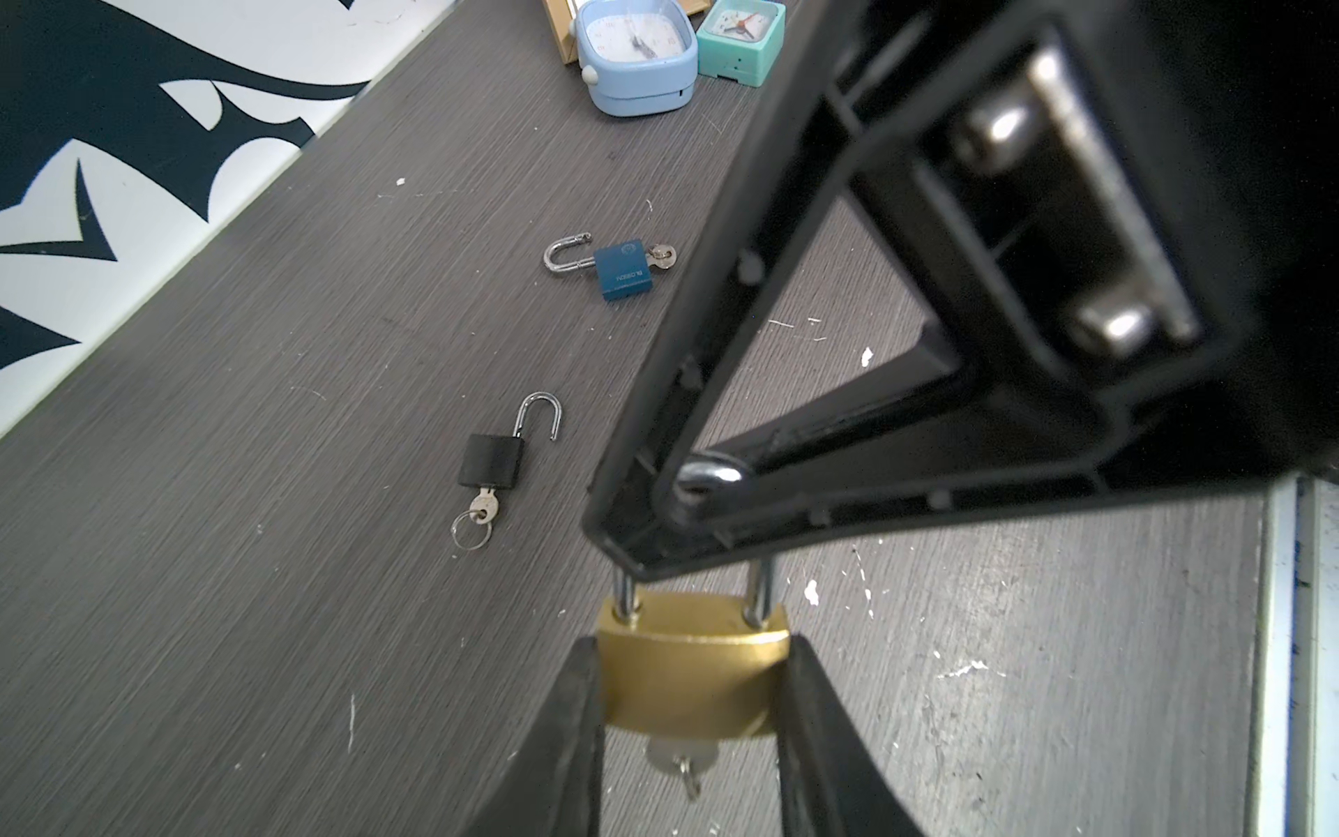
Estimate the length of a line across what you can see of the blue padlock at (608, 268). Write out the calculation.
Physical size ≈ 3.7 cm
Edge pixels: (604, 299), (611, 246)
Size in the image = √((611 − 604)² + (299 − 246)²) = 53 px
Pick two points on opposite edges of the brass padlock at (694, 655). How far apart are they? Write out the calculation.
Physical size ≈ 2.7 cm
Edge pixels: (688, 592), (703, 739)
Size in the image = √((703 − 688)² + (739 − 592)²) = 148 px
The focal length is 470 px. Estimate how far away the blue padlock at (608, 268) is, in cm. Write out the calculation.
Distance from the camera = focal length × physical size ÷ size in the image = 470 × 3.7 ÷ 53 = 32.8 cm
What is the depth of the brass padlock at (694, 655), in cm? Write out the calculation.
Distance from the camera = focal length × physical size ÷ size in the image = 470 × 2.7 ÷ 148 = 8.6 cm
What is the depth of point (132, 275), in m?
0.379
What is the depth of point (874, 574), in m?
0.247
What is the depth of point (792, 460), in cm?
7.2
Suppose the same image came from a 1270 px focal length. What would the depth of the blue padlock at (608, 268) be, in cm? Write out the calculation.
Distance from the camera = focal length × physical size ÷ size in the image = 1270 × 3.7 ÷ 53 = 88.7 cm
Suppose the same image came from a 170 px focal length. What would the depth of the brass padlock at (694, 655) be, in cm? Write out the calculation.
Distance from the camera = focal length × physical size ÷ size in the image = 170 × 2.7 ÷ 148 = 3.1 cm
